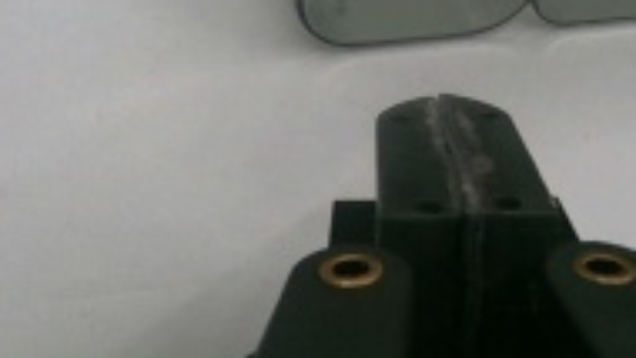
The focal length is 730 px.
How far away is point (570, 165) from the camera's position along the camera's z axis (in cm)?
15.8

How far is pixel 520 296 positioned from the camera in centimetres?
8.3

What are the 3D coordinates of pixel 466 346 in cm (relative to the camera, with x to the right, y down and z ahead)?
(1.8, 2.0, 8.4)

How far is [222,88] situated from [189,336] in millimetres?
57

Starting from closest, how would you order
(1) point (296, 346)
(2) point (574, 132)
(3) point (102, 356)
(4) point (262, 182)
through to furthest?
(1) point (296, 346) → (3) point (102, 356) → (4) point (262, 182) → (2) point (574, 132)

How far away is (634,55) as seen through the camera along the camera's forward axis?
0.184m

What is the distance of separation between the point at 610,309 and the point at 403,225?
0.084 ft

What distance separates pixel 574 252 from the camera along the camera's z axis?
7.8 centimetres

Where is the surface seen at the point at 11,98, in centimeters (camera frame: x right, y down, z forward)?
(-5.8, -1.5, 14.7)

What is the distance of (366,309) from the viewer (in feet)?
0.231

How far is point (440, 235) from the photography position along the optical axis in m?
0.084

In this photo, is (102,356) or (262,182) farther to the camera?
(262,182)

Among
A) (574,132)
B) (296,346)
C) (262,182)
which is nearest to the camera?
(296,346)

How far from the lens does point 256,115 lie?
153 millimetres

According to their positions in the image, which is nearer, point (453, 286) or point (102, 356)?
point (453, 286)

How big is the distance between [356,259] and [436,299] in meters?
0.012

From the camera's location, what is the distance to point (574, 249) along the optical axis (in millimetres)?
78

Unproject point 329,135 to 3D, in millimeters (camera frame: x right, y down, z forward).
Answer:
(3, -9, 153)

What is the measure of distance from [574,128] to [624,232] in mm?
28

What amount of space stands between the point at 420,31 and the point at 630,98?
0.182 feet

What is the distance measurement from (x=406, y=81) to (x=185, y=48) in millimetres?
49

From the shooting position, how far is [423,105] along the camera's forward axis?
0.117 metres
